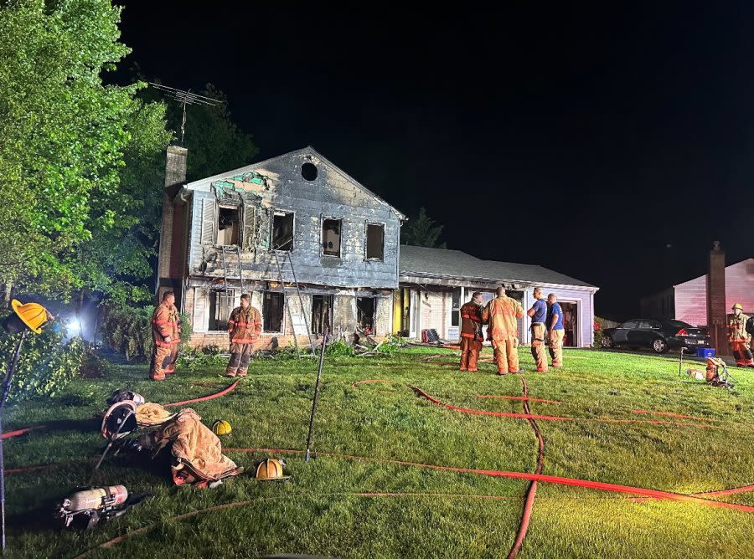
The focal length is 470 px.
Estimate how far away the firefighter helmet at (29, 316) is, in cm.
322.9
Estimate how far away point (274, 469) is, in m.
4.250
